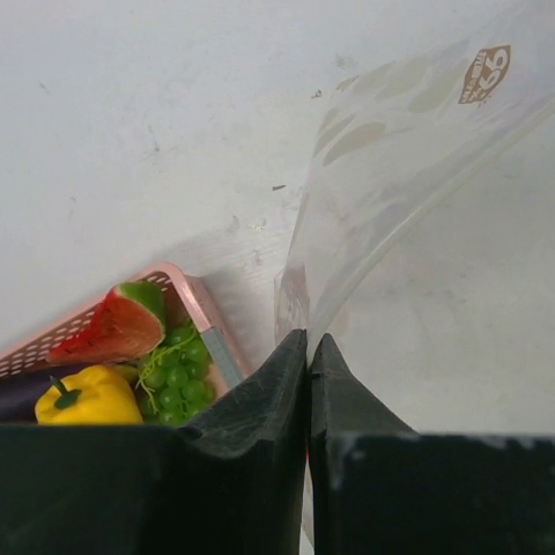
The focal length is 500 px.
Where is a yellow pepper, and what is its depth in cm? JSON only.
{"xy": [89, 398], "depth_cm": 38.8}
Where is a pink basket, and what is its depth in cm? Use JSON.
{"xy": [184, 291], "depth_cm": 38.7}
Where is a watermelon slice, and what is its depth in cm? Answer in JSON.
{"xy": [123, 334], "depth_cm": 42.0}
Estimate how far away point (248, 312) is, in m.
0.467
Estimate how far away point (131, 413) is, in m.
0.401
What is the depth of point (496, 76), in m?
0.436
